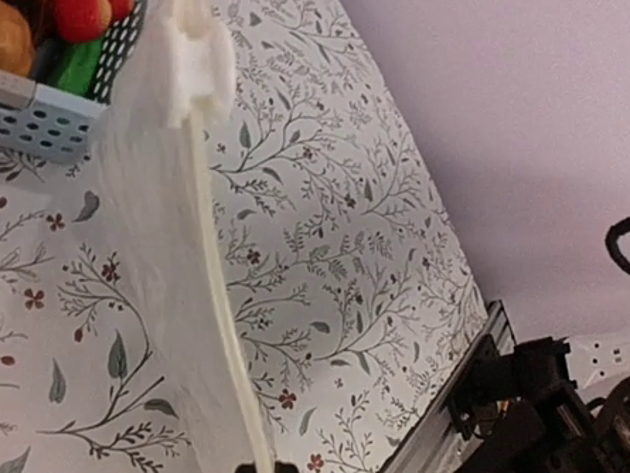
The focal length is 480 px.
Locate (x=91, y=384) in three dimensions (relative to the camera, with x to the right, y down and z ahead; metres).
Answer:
(-0.136, 0.092, 0.264)

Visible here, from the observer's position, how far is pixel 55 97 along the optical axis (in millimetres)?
219

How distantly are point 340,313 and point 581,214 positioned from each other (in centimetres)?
48.2

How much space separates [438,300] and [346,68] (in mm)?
352

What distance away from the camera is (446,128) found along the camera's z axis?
794 millimetres

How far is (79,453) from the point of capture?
0.242 meters

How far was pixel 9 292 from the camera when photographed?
24.3 centimetres

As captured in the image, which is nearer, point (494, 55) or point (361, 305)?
point (361, 305)

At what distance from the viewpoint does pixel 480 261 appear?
32.30 inches

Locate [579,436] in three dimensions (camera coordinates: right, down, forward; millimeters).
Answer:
(129, 94, 196)

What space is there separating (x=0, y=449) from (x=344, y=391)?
0.303 m

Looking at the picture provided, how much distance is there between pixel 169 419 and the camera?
295mm

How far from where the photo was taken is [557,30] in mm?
646

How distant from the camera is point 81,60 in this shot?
29.1 cm

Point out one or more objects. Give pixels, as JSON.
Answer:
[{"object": "zipper", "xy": [215, 302]}]

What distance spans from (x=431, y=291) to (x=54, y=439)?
499 mm

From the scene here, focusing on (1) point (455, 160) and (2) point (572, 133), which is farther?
(1) point (455, 160)

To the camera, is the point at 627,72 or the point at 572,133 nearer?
the point at 627,72
